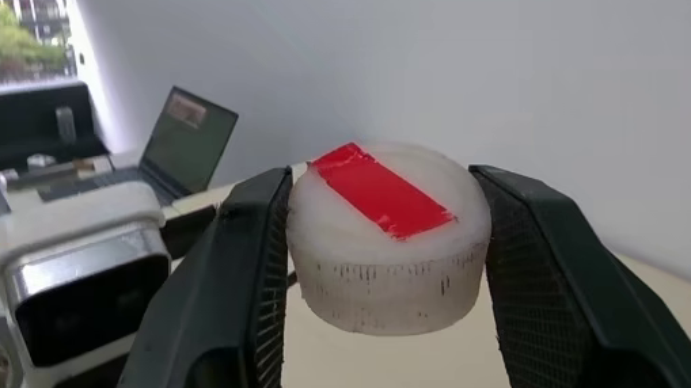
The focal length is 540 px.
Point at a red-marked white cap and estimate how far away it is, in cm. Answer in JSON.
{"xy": [388, 221], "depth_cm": 8.5}
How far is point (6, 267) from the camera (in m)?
0.137
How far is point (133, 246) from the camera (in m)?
0.147
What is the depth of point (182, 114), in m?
0.960
